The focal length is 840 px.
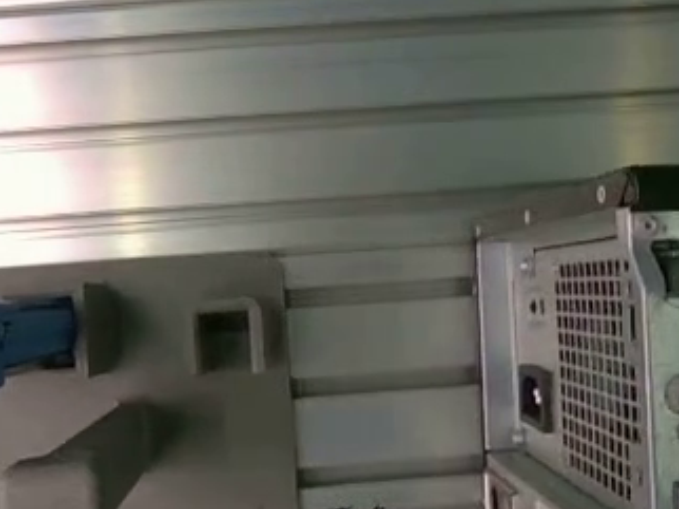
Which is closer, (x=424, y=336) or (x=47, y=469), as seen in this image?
(x=47, y=469)

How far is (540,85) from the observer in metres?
0.383

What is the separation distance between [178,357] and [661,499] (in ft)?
0.709

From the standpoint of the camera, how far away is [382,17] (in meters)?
0.380

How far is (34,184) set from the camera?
36.6 cm

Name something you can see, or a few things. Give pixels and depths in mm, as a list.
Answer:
- flat grey plastic fixture plate (178, 455): 360 mm

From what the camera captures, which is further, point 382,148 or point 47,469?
point 382,148

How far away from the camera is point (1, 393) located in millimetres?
353

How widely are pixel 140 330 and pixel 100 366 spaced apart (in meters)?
0.030

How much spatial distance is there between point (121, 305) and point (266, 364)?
3.00 inches

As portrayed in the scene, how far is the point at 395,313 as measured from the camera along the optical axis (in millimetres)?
375

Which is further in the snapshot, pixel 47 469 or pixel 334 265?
pixel 334 265

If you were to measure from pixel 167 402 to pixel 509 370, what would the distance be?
0.149 metres

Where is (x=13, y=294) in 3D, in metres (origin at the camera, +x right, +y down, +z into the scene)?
(-0.143, 0.018, 0.360)

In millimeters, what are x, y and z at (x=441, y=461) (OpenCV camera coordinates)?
(45, 92, 374)

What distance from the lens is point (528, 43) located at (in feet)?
1.259

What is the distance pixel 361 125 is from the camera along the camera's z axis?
0.377m

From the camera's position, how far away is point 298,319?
0.372 m
